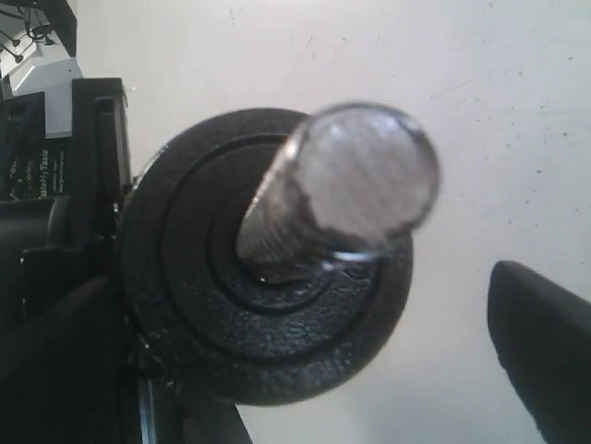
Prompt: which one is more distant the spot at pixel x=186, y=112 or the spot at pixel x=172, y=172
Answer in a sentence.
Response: Of the spot at pixel x=186, y=112 and the spot at pixel x=172, y=172, the more remote from the camera is the spot at pixel x=186, y=112.

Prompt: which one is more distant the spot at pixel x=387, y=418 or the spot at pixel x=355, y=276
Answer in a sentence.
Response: Of the spot at pixel x=387, y=418 and the spot at pixel x=355, y=276, the more remote from the camera is the spot at pixel x=387, y=418.

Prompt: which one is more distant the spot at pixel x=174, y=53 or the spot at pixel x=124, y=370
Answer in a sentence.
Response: Of the spot at pixel x=174, y=53 and the spot at pixel x=124, y=370, the more remote from the camera is the spot at pixel x=174, y=53.

